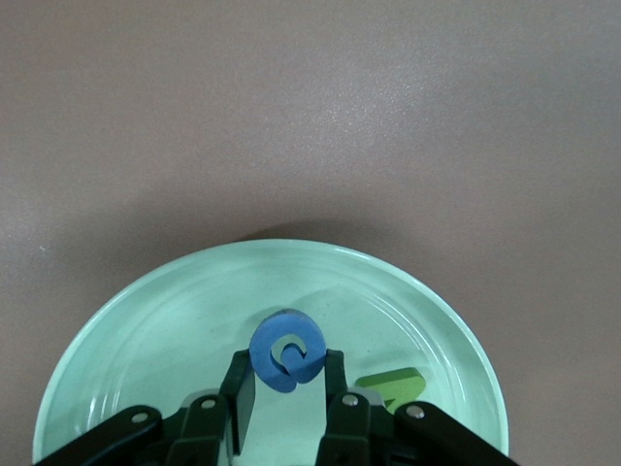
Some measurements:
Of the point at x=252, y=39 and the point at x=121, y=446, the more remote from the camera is the point at x=252, y=39.
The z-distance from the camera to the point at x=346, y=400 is 4.6 inches.
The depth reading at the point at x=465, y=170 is 6.6 inches.
